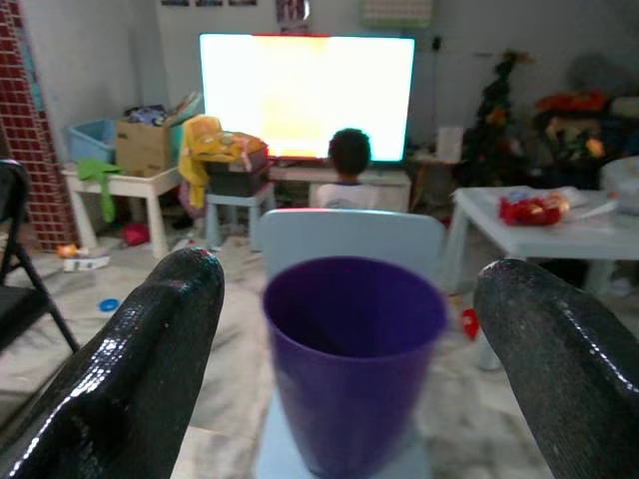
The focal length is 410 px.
Looking at this photo, what's the depth of pixel (20, 218), in mm? 906
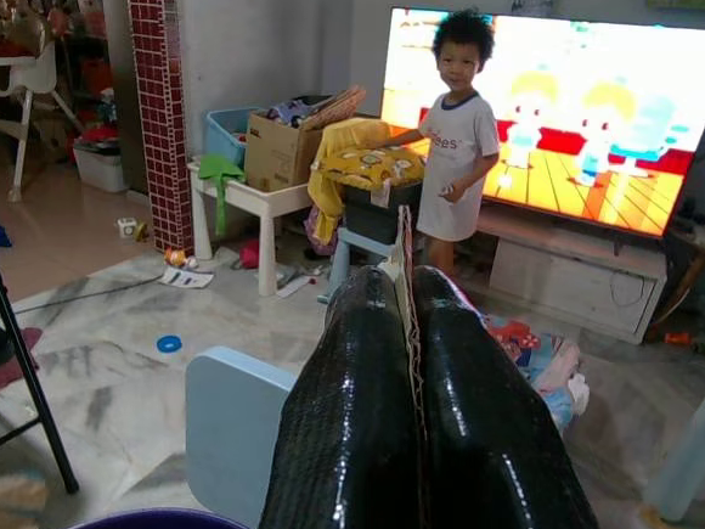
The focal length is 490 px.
Looking at this photo, what's the depth of pixel (314, 186), in mm? 1638
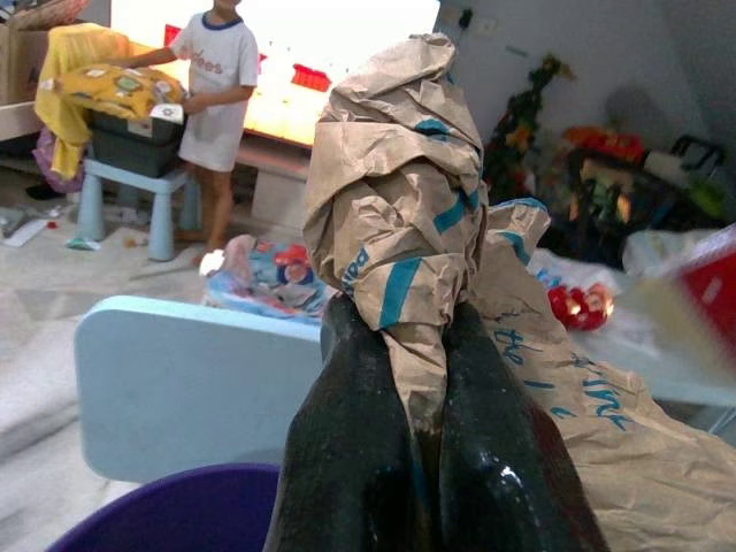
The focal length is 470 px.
Looking at this photo, what's the depth of the crumpled brown paper bag located at (403, 196), in mm? 83
